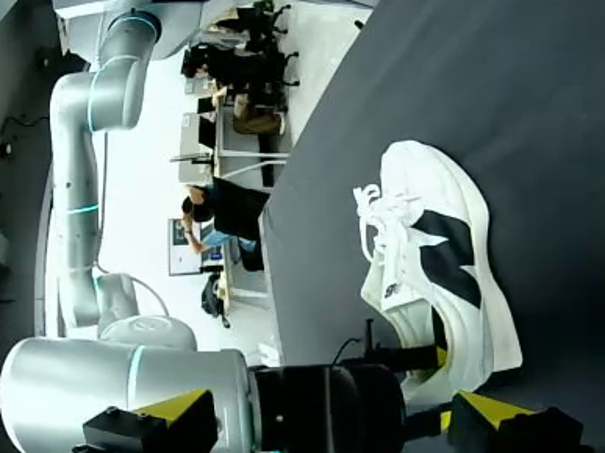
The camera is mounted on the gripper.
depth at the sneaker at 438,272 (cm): 27
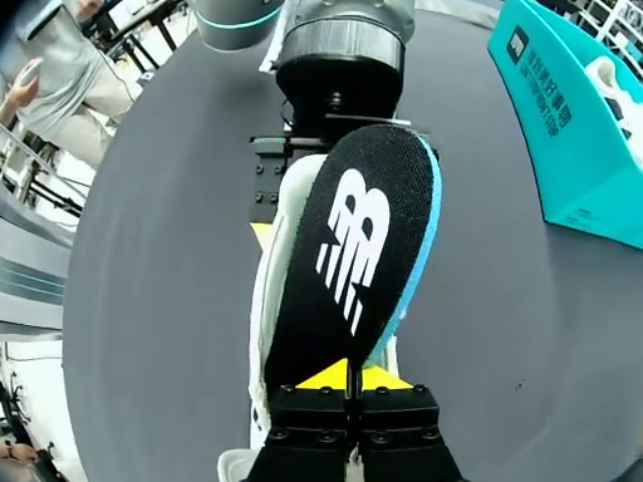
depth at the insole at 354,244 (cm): 9
